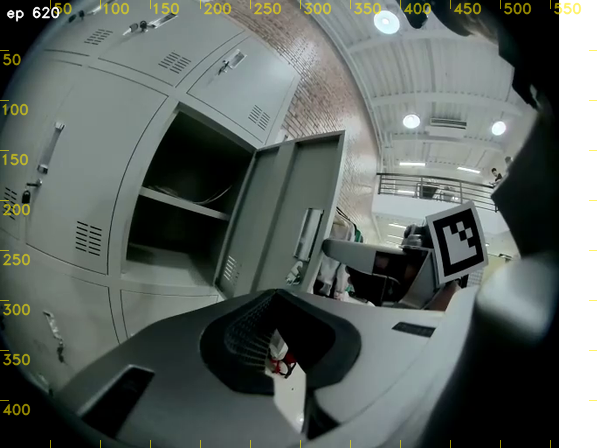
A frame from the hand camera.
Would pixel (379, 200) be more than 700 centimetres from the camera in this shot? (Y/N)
N
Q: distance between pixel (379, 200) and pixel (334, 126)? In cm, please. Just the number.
364.2
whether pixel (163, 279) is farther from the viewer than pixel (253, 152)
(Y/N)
N
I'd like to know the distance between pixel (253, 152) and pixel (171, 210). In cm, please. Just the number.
46.7
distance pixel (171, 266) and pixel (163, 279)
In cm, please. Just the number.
9.4
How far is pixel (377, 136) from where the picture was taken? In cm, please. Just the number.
390.6
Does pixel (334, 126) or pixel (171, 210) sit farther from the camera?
pixel (334, 126)
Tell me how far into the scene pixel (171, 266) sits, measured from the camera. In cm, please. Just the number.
33.1
